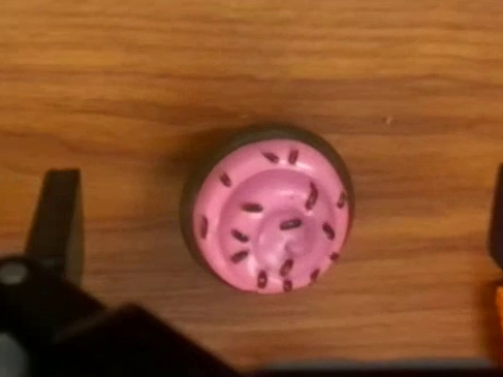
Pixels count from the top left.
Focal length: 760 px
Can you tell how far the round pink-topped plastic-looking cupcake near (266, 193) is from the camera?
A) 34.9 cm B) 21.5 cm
B) 21.5 cm
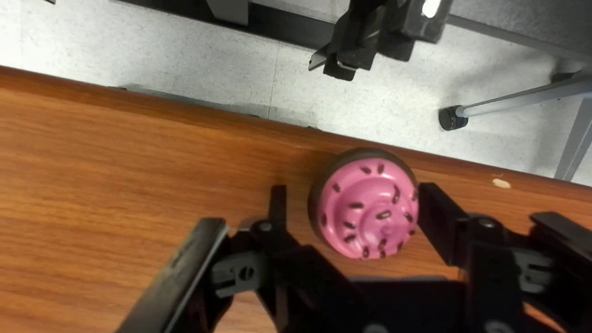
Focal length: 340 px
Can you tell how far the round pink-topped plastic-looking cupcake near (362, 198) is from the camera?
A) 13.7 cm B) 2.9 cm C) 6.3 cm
A) 13.7 cm
